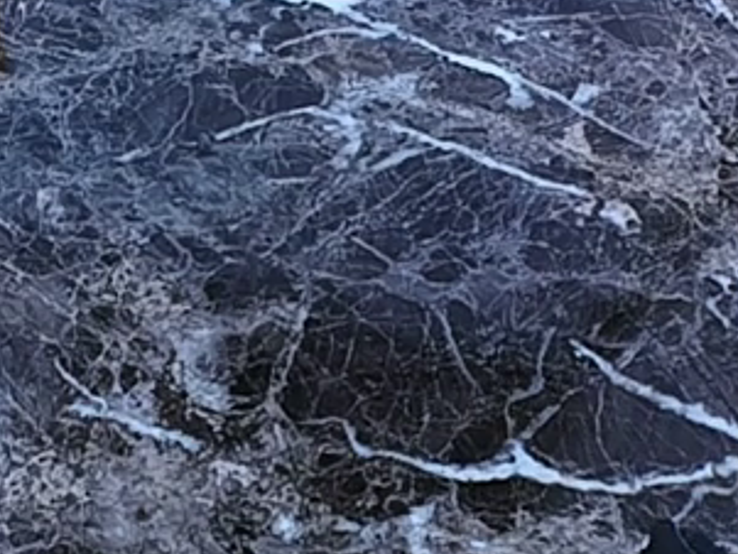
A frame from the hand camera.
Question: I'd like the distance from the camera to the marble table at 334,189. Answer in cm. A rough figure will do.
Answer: Roughly 31 centimeters from the viewpoint.

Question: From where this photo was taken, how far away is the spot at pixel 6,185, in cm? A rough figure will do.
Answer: Estimated at 31 centimeters.

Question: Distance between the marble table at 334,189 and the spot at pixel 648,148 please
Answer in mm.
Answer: Straight line: 128 millimeters.

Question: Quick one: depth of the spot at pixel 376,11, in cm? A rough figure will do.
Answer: It's about 35 centimeters away.

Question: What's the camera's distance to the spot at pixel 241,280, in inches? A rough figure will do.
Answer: Around 12 inches.

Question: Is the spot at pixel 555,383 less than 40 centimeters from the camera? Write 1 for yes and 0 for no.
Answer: 1

